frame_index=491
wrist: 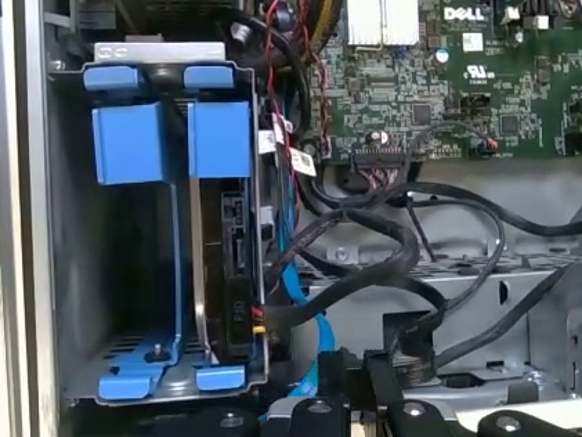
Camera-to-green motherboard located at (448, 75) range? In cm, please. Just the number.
33.9
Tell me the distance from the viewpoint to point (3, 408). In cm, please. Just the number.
32.9
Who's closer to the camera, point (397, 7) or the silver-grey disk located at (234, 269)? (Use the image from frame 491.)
silver-grey disk located at (234, 269)
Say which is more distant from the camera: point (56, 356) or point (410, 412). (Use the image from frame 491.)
point (56, 356)
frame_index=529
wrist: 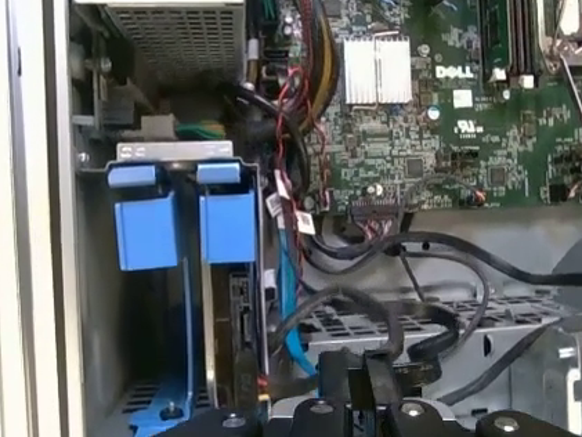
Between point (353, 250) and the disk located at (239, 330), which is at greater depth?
point (353, 250)
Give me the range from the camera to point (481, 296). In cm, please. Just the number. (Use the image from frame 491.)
26.1
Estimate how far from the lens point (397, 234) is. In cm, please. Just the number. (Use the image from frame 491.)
32.2
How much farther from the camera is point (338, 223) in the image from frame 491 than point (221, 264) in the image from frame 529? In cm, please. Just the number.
11.0
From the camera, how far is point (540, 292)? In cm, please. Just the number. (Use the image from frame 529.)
36.8
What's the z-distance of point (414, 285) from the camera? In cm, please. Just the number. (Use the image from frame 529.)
36.7
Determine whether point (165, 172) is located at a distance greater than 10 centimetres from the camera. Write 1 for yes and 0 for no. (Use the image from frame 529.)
1
